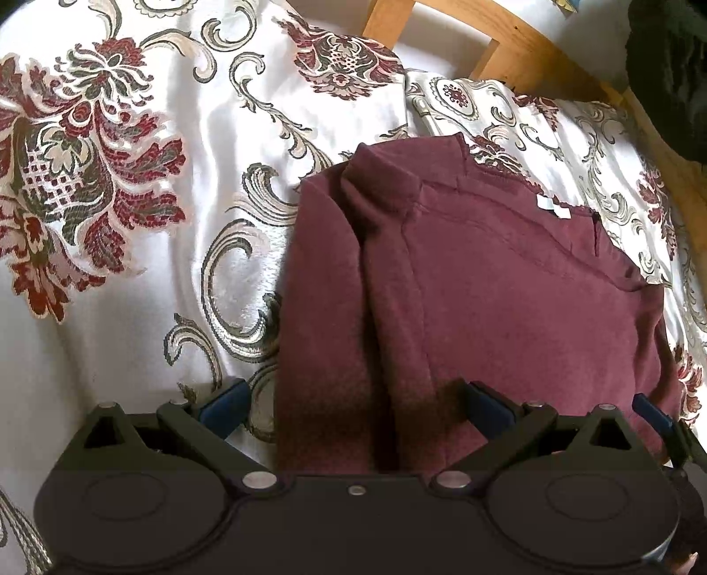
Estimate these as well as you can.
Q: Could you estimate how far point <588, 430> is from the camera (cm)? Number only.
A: 7.0
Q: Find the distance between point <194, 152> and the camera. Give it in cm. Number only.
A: 16.6
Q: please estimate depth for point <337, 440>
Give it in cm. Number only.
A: 13.6
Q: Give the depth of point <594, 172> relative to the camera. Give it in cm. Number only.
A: 33.6
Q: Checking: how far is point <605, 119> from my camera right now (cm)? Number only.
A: 34.1
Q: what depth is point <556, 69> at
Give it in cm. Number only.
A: 36.0
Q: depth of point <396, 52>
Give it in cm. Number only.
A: 33.9
